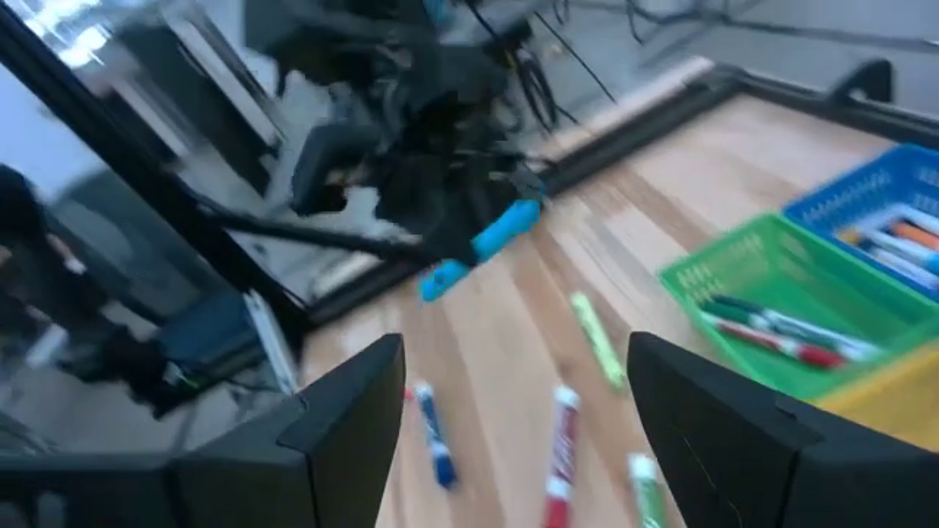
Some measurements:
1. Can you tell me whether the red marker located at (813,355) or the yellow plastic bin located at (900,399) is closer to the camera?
the yellow plastic bin
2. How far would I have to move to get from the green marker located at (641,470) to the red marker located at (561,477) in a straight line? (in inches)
around 2.4 inches
